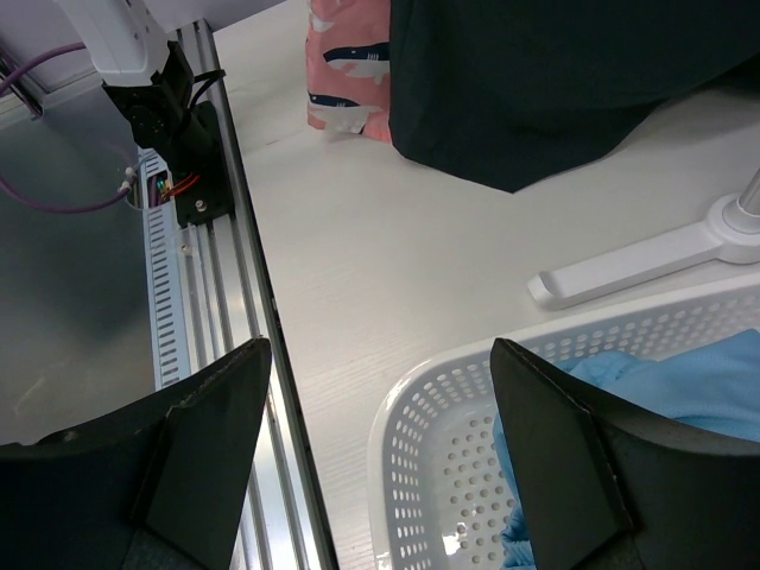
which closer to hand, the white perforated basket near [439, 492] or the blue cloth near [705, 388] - The blue cloth.
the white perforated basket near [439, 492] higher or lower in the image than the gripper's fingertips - Lower.
